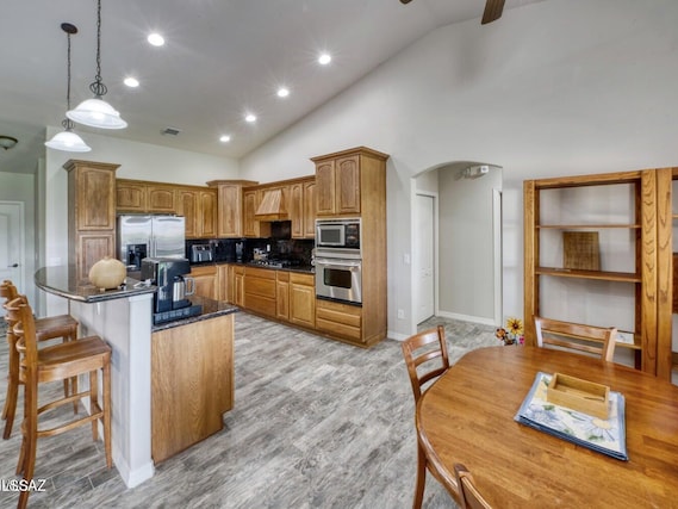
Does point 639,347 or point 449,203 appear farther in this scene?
point 449,203

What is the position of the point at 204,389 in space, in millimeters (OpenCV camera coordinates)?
(-979, 974, 2242)

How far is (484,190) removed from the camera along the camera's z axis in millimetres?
5168

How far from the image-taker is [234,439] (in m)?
2.31

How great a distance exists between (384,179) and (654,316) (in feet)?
10.1

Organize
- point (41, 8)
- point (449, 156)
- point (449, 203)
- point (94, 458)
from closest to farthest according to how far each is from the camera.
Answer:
point (94, 458)
point (41, 8)
point (449, 156)
point (449, 203)

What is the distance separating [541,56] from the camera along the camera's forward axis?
3341 millimetres

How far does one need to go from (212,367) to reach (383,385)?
1704mm

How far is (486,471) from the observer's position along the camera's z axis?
1.01 meters

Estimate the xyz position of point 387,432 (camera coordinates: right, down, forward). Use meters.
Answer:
(0.37, 1.36, 2.46)

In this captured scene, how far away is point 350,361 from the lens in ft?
12.3

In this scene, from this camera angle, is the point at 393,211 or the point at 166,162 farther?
the point at 166,162

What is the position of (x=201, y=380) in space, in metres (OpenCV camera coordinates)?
(-0.99, 0.91, 2.22)

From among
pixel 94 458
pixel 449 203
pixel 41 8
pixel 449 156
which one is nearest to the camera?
pixel 94 458

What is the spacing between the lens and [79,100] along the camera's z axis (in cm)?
381

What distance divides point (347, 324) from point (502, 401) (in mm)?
2927

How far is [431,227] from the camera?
220 inches

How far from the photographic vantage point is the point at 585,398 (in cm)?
133

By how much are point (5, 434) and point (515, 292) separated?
15.6 ft

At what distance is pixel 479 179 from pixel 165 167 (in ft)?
18.1

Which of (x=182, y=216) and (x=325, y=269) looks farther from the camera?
(x=182, y=216)

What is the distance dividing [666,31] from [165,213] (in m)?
6.48

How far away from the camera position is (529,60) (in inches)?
134
